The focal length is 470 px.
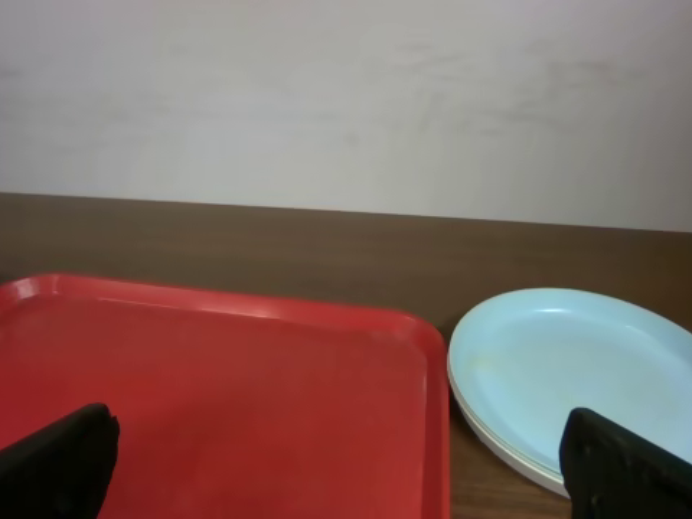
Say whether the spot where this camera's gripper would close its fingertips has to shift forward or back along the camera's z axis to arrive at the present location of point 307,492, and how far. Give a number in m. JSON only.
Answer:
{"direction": "forward", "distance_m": 0.172}

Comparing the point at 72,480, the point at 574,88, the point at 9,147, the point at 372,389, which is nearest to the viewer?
the point at 72,480

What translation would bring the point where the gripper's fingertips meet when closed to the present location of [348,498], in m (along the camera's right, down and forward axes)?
(0.003, 0.100, 0.169)

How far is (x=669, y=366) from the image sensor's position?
34.3 cm

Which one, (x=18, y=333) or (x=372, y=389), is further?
(x=18, y=333)

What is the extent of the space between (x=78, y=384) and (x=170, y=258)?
7.70 inches

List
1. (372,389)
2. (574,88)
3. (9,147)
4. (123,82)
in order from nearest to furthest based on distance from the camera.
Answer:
(372,389) < (574,88) < (123,82) < (9,147)

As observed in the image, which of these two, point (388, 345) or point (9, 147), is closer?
point (388, 345)

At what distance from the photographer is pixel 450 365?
0.33 metres

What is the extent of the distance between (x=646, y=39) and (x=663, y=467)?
575mm

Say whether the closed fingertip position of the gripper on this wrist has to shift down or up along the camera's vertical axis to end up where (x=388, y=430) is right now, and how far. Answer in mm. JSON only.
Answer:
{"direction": "down", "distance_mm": 77}

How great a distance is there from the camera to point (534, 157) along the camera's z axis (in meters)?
0.58

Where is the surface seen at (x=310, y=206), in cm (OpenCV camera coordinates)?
(-4.9, -7.3, 64.7)

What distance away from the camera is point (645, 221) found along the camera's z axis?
0.60 m

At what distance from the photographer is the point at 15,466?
0.217 feet

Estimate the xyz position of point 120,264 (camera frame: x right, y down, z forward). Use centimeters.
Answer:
(-24.1, 0.5, 49.3)

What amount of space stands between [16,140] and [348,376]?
2.039 ft

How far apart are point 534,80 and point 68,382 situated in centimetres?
54.7

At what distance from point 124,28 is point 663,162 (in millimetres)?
670

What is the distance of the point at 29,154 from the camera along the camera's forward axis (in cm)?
66.4

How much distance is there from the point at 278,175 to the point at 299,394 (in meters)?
0.37

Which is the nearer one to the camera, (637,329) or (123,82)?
(637,329)

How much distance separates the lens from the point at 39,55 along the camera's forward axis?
590 mm

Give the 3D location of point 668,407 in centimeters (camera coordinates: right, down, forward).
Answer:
(21.7, 10.0, 31.8)

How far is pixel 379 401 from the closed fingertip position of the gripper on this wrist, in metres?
0.24

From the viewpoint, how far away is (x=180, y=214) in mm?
619

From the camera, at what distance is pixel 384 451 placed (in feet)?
0.96
